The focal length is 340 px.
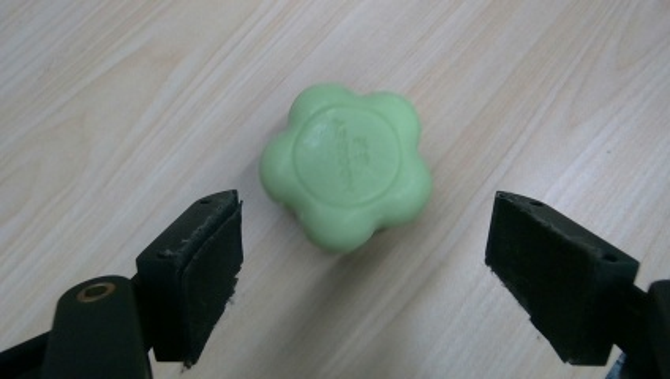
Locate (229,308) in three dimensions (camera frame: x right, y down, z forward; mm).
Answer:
(-44, 52, 146)

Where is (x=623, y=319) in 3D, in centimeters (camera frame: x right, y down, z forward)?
(5.5, 2.5, 6.4)

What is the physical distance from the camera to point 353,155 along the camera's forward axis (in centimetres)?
12.0

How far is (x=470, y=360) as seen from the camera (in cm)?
14.0

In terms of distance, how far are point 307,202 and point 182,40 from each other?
11.8cm

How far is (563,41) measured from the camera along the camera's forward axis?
168 mm

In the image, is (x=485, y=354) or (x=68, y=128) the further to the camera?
(x=68, y=128)

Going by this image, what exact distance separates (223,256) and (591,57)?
19.3 cm

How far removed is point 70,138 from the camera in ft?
0.538

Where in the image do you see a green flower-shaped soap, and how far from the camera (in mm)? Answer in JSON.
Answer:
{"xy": [348, 165], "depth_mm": 120}

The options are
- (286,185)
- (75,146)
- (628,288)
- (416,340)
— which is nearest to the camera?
(628,288)

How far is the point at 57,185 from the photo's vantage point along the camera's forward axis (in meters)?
0.159

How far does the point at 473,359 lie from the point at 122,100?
20.0 centimetres

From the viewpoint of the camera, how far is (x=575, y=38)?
0.169 meters

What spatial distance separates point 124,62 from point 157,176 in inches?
2.51

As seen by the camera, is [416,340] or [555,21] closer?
[416,340]

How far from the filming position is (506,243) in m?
0.088

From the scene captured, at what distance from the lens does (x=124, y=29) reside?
6.90 inches
